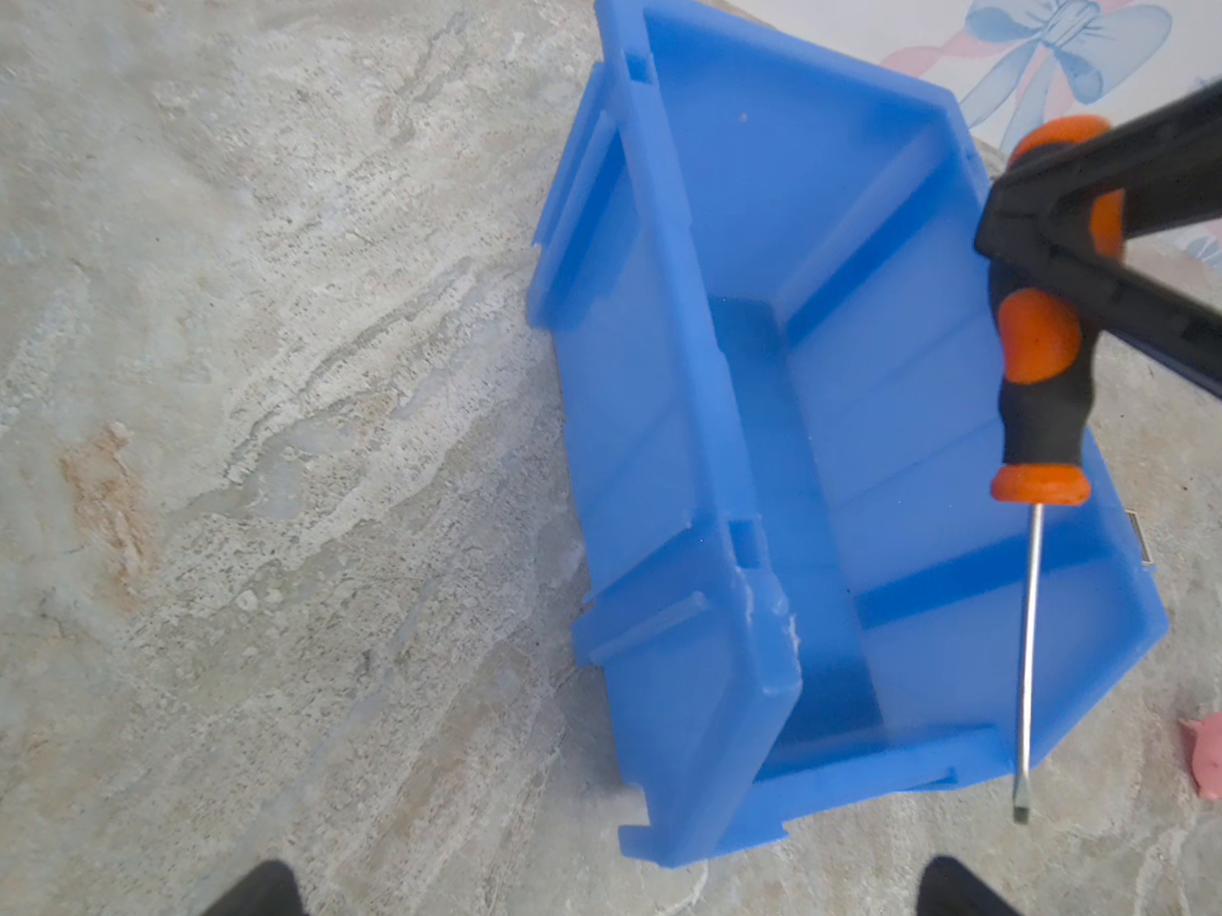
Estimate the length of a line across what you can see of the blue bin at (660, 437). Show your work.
True size ≈ 23.8 cm
Edge pixels: (729, 16), (825, 809)
Apparent size = sqrt((825 - 729)^2 + (809 - 16)^2) = 799 px
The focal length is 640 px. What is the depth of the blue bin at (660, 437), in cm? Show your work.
Distance = focal length * true size / apparent size = 640 * 23.8 / 799 = 19.1 cm
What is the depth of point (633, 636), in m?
0.182
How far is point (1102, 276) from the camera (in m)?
0.138
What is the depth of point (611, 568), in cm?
22.4
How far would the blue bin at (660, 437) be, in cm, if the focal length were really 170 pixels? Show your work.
Distance = focal length * true size / apparent size = 170 * 23.8 / 799 = 5.1 cm
